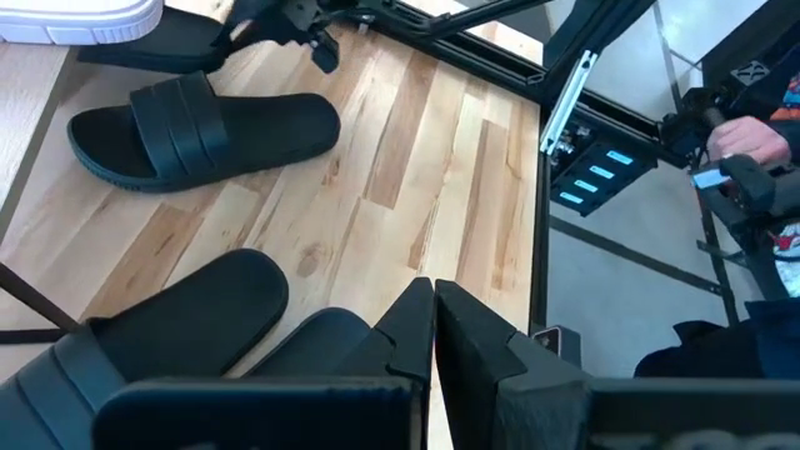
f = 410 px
If air were blown at the textured footbed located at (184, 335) from the outside inward toward the photo's middle, which way would the textured footbed be pushed, left or right?
Options: right | left
right
Compared with the black slide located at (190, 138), does the textured footbed have more room between it and the photo's bottom edge?
Options: no | yes
no
Counting everything to the gripper's right as seen by the camera, is the textured footbed one of the things counted?
Options: no | yes
no
Does a leftward nudge carry the black slide toward the centre or away from the centre of the image?
Options: toward the centre | away from the centre
away from the centre
After turning the picture upside down, would the textured footbed end up nearer the bottom edge than the black slide?
Options: no | yes
no
